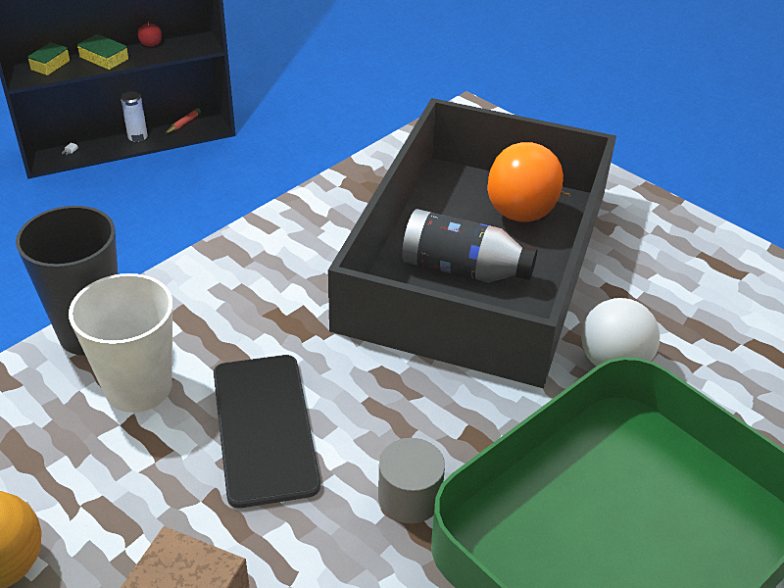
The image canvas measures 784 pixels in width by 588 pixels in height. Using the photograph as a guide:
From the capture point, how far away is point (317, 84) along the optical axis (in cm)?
300.9

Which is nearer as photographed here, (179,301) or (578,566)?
(578,566)

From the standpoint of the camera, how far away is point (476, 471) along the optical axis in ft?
2.46

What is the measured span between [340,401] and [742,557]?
0.34m

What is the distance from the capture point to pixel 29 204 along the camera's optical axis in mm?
2539

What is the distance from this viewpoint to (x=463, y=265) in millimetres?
929

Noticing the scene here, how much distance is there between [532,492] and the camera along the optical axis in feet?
2.54

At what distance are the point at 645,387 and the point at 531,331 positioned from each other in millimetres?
110

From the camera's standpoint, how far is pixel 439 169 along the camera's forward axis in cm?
109.1

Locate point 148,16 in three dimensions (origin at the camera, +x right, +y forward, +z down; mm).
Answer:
(-647, 2629, -739)

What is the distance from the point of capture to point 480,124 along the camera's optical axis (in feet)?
3.46

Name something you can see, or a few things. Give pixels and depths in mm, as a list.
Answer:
- cylinder (410, 479): 732 mm

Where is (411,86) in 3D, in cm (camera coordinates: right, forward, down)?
(5.8, 301.6, -63.2)

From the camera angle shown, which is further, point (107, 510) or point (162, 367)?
point (162, 367)

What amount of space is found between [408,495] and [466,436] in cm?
10.6

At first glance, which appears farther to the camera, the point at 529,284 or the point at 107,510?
the point at 529,284

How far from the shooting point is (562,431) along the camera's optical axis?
2.691 feet

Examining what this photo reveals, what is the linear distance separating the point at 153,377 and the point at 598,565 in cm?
37.8
